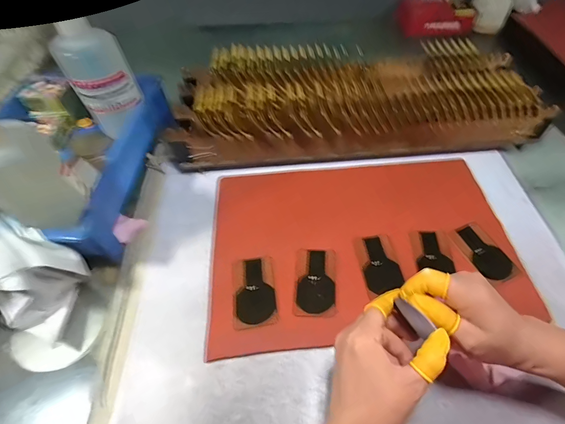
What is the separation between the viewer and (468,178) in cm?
46.4

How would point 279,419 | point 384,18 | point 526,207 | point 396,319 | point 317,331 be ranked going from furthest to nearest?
point 384,18, point 526,207, point 317,331, point 279,419, point 396,319

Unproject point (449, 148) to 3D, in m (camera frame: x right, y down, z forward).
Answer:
(0.269, -0.102, 0.489)

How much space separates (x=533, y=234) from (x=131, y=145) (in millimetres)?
572

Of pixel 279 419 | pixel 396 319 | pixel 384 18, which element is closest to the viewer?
pixel 396 319

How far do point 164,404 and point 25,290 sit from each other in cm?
18.8

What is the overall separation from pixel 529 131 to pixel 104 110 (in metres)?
0.640

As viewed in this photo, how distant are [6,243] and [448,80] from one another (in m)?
0.591

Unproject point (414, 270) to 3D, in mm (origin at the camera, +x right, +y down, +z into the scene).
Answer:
(164, 72, 379)

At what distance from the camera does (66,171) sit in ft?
1.195

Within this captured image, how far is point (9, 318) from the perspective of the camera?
378 mm

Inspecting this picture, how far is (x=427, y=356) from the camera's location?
219 millimetres

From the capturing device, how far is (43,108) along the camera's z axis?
532 millimetres

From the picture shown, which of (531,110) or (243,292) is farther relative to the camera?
(531,110)

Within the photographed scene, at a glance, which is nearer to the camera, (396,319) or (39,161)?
(396,319)

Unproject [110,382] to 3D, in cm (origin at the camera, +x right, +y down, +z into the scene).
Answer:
(-17.1, 17.3, 34.7)

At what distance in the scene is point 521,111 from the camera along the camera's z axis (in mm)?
440

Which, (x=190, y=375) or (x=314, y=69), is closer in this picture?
(x=190, y=375)

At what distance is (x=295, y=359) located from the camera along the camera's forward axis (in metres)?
0.342

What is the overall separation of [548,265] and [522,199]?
106 millimetres

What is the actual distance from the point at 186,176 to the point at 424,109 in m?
0.373

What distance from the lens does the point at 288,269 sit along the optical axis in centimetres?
39.3

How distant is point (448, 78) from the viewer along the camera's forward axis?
0.476 metres
